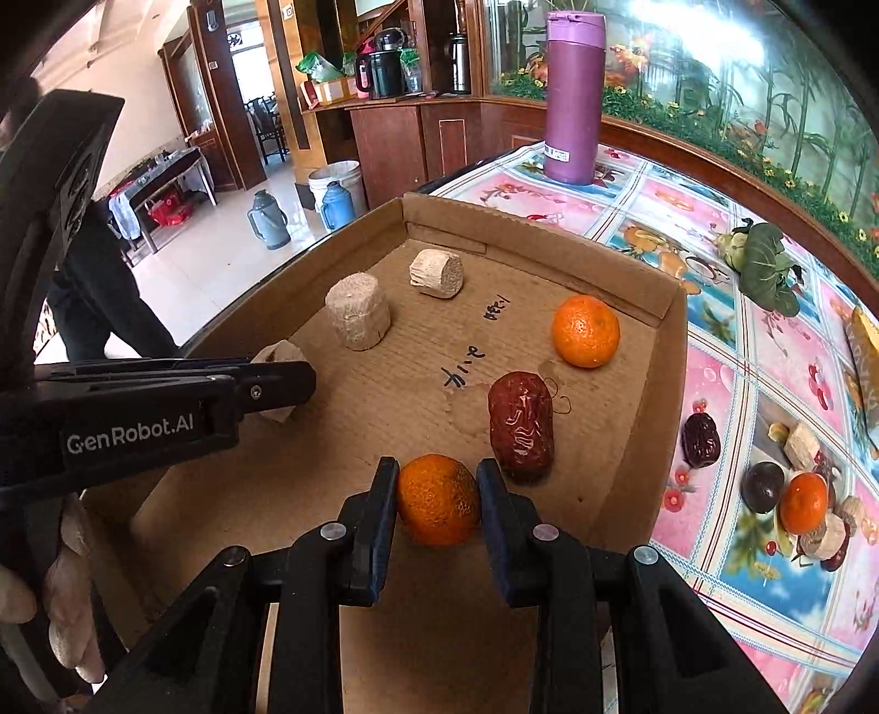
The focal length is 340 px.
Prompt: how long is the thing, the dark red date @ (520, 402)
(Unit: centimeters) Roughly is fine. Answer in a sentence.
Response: Physically, the dark red date @ (520, 402) is about 4 centimetres in length.

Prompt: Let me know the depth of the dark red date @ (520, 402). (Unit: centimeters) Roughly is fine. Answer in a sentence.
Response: By my estimate, the dark red date @ (520, 402) is 12 centimetres from the camera.

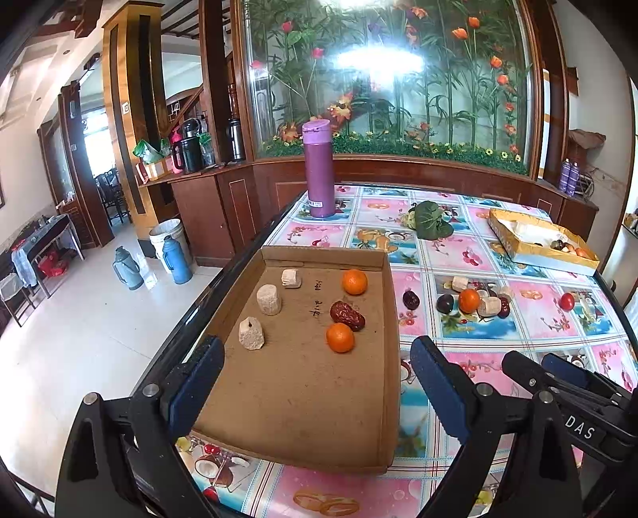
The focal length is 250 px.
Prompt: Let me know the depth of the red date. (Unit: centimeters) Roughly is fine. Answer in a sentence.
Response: By my estimate, the red date is 29 centimetres from the camera.

